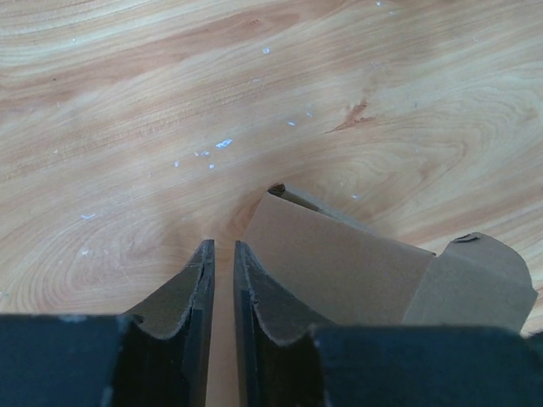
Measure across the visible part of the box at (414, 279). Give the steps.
True size: about 11.7 cm
Endpoints: (243, 236), (531, 309)
Size in the image = sqrt((531 - 243)^2 + (309 - 236)^2) = 297 px
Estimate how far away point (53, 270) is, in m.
0.19
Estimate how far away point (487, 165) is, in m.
0.21
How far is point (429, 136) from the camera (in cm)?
20.9
